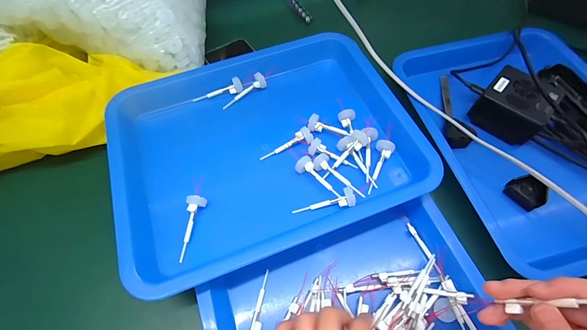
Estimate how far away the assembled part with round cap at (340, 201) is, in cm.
31.1
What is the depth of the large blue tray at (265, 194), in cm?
35.9
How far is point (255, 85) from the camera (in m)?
0.382
